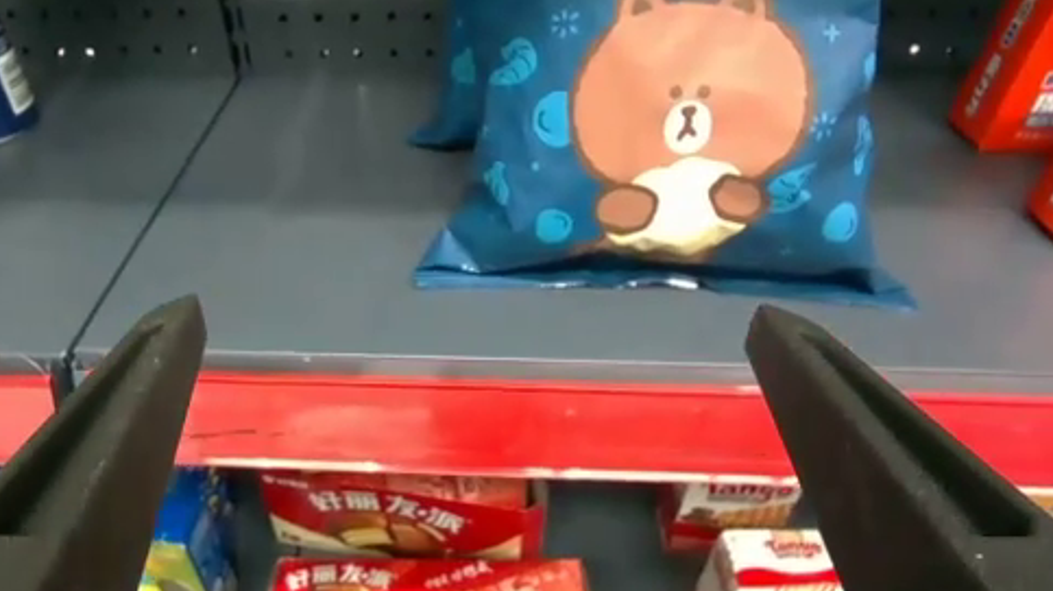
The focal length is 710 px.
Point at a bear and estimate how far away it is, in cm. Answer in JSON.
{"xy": [692, 86], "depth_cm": 25.6}
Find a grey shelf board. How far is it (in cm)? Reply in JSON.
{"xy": [299, 221], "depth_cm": 36.7}
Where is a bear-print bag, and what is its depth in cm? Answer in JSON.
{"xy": [674, 160], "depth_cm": 26.4}
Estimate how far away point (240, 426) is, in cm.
29.1
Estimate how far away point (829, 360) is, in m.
0.104
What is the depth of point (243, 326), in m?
0.308
